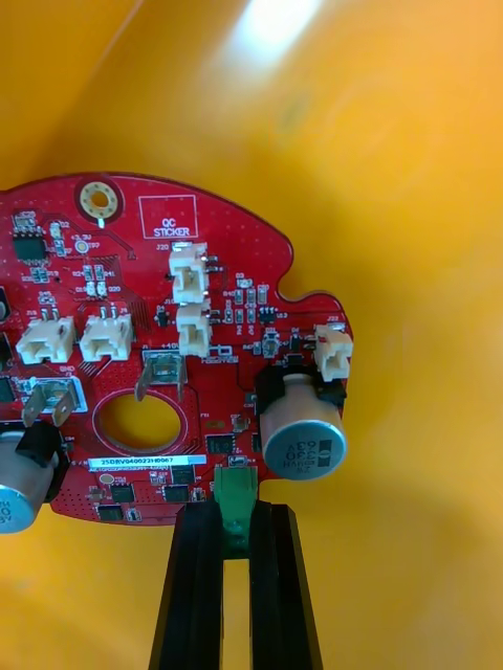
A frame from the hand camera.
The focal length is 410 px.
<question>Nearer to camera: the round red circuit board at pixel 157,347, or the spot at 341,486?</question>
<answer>the round red circuit board at pixel 157,347</answer>
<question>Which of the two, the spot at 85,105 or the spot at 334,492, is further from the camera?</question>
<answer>the spot at 334,492</answer>
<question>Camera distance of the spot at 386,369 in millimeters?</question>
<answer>95 mm</answer>
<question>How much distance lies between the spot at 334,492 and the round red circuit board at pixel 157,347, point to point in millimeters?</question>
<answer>64 mm</answer>
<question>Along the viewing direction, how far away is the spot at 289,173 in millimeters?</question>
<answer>80 mm</answer>
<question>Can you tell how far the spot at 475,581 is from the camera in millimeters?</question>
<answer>121 mm</answer>
